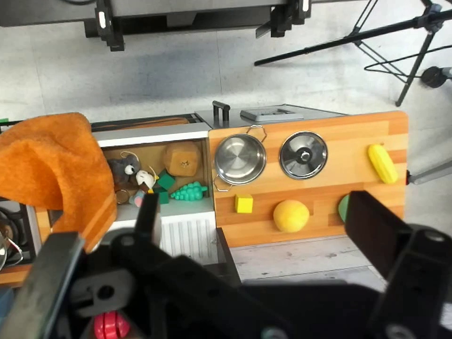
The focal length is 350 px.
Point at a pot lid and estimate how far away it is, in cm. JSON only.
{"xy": [303, 152], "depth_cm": 66.9}
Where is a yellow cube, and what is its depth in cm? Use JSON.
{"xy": [244, 201], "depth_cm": 66.7}
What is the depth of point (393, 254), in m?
0.127
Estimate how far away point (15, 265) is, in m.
0.672
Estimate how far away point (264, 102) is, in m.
1.239
